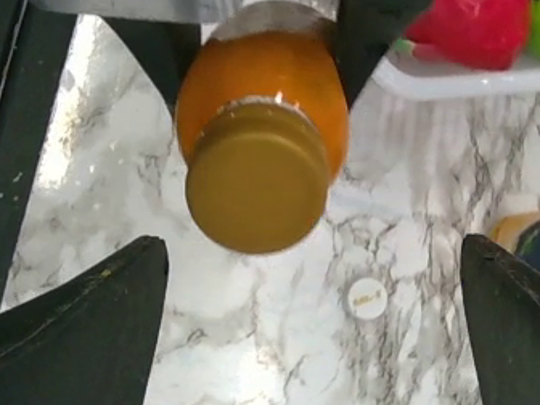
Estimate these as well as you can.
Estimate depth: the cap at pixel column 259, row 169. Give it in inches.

6.6 in

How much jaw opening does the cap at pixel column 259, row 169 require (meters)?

0.038 m

